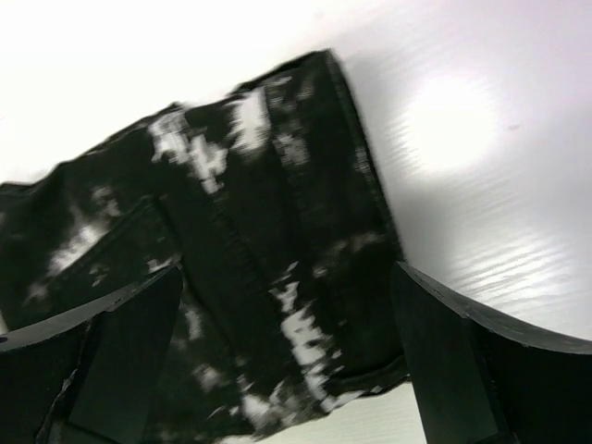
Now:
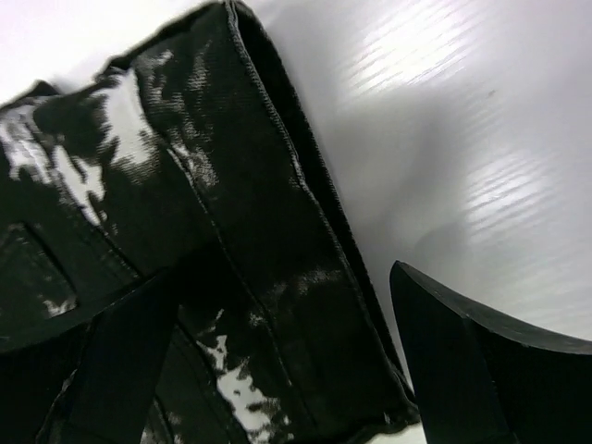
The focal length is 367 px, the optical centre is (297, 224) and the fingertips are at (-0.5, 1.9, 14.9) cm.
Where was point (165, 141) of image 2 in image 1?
[273, 133]
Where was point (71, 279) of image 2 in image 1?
[180, 238]
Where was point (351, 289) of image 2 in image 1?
[393, 249]
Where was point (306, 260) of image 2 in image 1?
[361, 225]
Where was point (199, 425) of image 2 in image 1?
[261, 363]
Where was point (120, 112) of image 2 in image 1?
[246, 114]
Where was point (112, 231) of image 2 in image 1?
[224, 197]
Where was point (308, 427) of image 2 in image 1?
[353, 359]
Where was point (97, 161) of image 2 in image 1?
[225, 145]
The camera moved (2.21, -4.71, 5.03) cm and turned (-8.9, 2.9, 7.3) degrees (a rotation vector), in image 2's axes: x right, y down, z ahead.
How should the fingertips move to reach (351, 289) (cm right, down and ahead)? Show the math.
Match in image 1: (393, 249)
Lens distortion: small
With the camera's turn undone = (393, 249) rotated by (8.9, -2.9, -7.3) degrees = (373, 181)
Disparity in y = 181 - 289 = -108 px
Pixels from centre = 181 - 224 = -43 px
Depth = (focal length × move down - pixels from centre × move ahead) / disparity = (367 × (-4.71) - (-43) × 5.03) / (-108) = (-1728.57 - (-216.29)) / (-108) = -1512.28 / (-108) = 14.0 cm
Right of the camera = (x - centre x) × depth / focal length = (351 - 297) × 14.0 / 367 = 2.1 cm
Down from the camera = (y - centre y) × depth / focal length = (289 - 224) × 14.0 / 367 = 2.5 cm
From the fingertips = (right, down, depth) - fingertips = (2.1, 2.5, 14.0) - (-0.5, 1.9, 14.9) = (2.6, 0.6, -0.9) cm
If I closed now, would that point be between the fingertips? maybe
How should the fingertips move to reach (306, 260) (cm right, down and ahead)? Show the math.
Match in image 1: (361, 225)
Lens distortion: small
With the camera's turn undone = (361, 225) rotated by (8.9, -2.9, -7.3) degrees = (339, 161)
Disparity in y = 161 - 260 = -99 px
Pixels from centre = 161 - 224 = -63 px
Depth = (focal length × move down - pixels from centre × move ahead) / disparity = (367 × (-4.71) - (-63) × 5.03) / (-99) = (-1728.57 - (-316.89)) / (-99) = -1411.68 / (-99) = 14.3 cm
Right of the camera = (x - centre x) × depth / focal length = (306 - 297) × 14.3 / 367 = 0.4 cm
Down from the camera = (y - centre y) × depth / focal length = (260 - 224) × 14.3 / 367 = 1.4 cm
From the fingertips = (right, down, depth) - fingertips = (0.4, 1.4, 14.3) - (-0.5, 1.9, 14.9) = (0.9, -0.5, -0.6) cm
If I closed now, would that point be between the fingertips? yes
